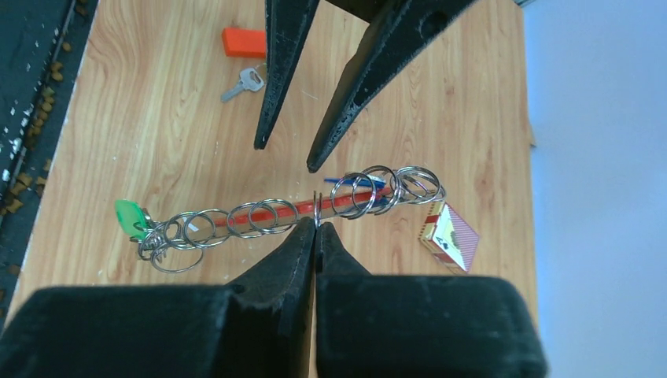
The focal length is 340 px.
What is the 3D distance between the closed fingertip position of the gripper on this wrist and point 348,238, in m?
0.250

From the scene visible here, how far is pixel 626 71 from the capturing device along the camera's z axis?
567 mm

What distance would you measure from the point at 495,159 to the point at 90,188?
1.901 ft

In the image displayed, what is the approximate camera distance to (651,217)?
50.0 centimetres

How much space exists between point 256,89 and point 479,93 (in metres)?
0.420

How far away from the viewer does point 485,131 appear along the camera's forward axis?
584 mm

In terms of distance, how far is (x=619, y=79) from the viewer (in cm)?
57.3

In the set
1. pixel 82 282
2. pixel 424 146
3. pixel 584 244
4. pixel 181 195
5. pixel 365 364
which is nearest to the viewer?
pixel 365 364

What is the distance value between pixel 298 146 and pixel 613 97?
57.0 centimetres

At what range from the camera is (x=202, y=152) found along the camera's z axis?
0.317 metres

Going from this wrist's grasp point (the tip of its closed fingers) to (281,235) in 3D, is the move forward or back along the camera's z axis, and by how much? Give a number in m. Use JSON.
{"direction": "forward", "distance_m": 0.199}

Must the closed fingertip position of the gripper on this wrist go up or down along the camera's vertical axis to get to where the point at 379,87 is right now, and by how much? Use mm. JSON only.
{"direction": "up", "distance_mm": 56}

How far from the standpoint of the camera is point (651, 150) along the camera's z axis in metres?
0.517

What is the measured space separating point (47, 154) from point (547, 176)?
28.98 inches

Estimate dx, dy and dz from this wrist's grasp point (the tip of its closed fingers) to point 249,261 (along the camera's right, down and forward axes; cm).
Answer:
(-7.2, 5.4, 17.7)

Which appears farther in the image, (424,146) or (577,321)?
(577,321)

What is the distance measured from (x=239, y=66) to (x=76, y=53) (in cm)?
13.8

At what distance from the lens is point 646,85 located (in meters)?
0.541

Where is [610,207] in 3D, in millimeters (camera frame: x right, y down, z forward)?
(458, 33, 544)

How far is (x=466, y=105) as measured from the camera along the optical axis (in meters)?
0.564

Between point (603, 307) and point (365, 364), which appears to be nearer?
point (365, 364)

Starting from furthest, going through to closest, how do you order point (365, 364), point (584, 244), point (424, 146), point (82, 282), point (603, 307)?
point (584, 244) → point (603, 307) → point (424, 146) → point (82, 282) → point (365, 364)

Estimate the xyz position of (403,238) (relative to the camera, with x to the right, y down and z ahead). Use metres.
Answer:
(0.095, 0.067, 0.441)

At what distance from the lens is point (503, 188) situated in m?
0.589

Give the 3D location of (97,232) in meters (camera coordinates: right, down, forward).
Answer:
(-0.184, 0.036, 0.264)
